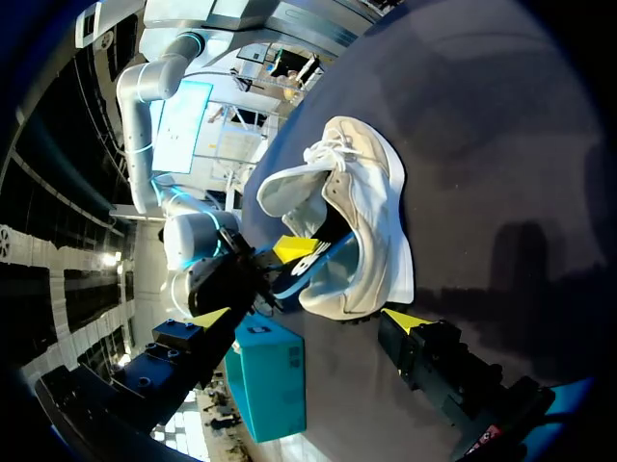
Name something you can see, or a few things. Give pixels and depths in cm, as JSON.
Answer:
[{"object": "shoe", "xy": [366, 216], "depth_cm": 18.8}]

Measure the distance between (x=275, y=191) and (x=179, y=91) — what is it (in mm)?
2278

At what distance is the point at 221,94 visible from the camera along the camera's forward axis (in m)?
2.643

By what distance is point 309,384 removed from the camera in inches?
14.34

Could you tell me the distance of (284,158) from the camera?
1.907ft

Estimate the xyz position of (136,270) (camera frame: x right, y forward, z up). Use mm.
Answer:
(-6462, 5643, -1333)

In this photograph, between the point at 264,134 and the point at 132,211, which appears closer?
the point at 264,134

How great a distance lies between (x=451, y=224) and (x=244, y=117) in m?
3.745

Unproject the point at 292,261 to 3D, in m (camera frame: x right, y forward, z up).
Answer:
(-0.014, 0.203, -0.026)

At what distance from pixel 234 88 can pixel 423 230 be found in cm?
363.9

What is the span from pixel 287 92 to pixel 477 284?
103.87 inches

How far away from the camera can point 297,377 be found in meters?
0.377

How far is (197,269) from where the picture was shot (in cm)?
28.1

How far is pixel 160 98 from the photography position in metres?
0.329

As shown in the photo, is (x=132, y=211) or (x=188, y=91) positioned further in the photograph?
(x=132, y=211)

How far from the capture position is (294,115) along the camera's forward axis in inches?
21.98

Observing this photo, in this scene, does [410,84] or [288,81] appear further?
[288,81]

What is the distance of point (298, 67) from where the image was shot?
6.067 ft
